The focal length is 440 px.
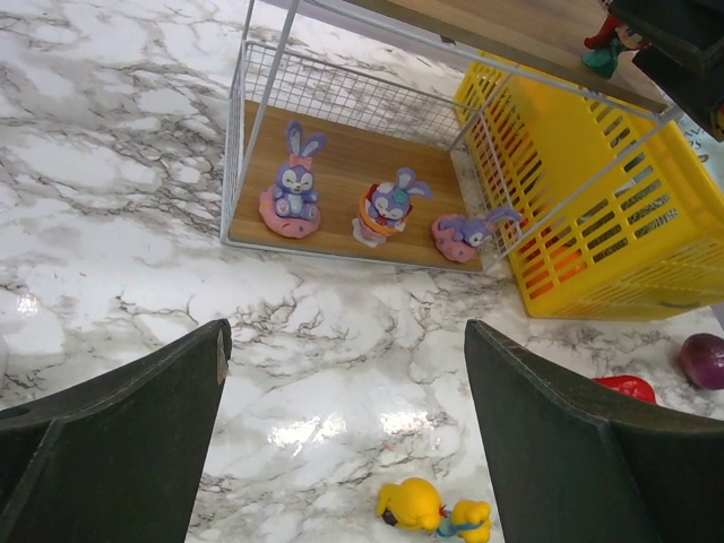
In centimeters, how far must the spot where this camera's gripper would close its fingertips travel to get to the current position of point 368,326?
28.8

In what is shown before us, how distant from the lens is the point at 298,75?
1.902 ft

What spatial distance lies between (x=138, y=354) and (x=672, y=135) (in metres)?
0.456

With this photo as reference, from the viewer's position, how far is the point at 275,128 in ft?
1.637

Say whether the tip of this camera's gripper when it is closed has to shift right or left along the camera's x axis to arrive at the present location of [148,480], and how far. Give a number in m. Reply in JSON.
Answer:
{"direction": "left", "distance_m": 0.041}

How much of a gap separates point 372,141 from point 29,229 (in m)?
0.370

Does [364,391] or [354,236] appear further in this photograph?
[354,236]

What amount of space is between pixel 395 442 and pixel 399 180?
0.231 m

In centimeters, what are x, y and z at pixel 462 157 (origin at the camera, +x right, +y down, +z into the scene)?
(13.9, -17.0, 63.2)

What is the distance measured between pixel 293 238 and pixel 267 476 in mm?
213

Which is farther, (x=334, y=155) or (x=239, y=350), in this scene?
(x=334, y=155)

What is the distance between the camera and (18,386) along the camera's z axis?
0.298 meters

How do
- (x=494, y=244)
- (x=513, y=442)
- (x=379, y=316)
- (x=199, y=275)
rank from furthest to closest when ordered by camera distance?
(x=494, y=244) → (x=379, y=316) → (x=199, y=275) → (x=513, y=442)

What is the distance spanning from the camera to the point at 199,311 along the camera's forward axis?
37.4 centimetres

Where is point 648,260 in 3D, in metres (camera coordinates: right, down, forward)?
(0.252, -0.014, 0.389)

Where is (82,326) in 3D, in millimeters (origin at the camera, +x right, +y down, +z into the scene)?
(-214, 37, 332)

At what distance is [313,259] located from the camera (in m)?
0.448

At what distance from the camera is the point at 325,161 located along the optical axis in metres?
0.504

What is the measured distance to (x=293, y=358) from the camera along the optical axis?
0.388 metres

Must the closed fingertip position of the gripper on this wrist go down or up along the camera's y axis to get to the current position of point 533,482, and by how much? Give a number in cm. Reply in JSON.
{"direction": "down", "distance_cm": 2.4}

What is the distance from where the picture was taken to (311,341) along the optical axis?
40.3cm

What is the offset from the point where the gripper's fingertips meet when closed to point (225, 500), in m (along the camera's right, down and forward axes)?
(-0.093, 0.141, 0.166)

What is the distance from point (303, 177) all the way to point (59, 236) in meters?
0.209

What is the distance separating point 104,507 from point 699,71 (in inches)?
12.14

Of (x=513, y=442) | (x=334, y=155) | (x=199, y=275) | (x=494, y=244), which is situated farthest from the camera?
(x=494, y=244)

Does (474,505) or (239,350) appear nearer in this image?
(474,505)

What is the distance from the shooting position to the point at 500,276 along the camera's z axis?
550 millimetres
